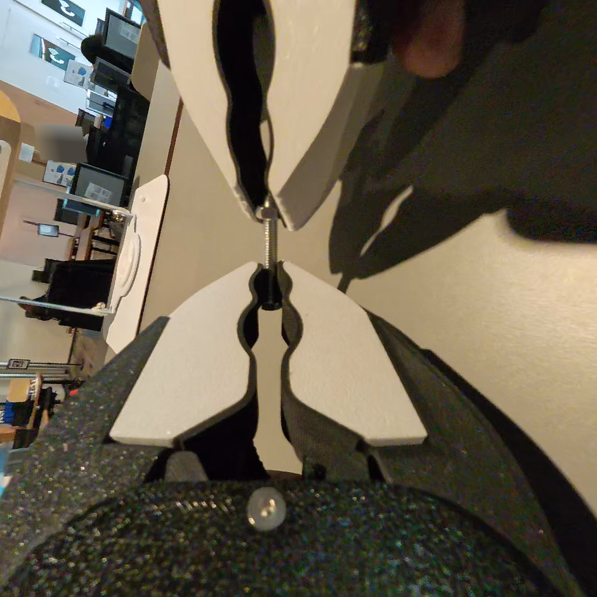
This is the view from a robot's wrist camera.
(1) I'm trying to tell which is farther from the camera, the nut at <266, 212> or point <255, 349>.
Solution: Between point <255, 349> and the nut at <266, 212>, the one that lies farther from the camera is point <255, 349>.
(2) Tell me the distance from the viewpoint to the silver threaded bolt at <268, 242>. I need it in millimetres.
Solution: The silver threaded bolt at <268, 242> lies at roughly 117 millimetres from the camera.
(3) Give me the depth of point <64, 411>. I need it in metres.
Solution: Point <64, 411> is at a depth of 0.064 metres.
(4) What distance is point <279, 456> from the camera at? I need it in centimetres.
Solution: Point <279, 456> lies at roughly 15.7 centimetres from the camera.
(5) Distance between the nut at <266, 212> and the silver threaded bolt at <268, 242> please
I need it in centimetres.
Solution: The real-world distance between the nut at <266, 212> and the silver threaded bolt at <268, 242> is approximately 1.1 centimetres.
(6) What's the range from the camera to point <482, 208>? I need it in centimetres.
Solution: Point <482, 208> has a depth from the camera of 11.1 centimetres.
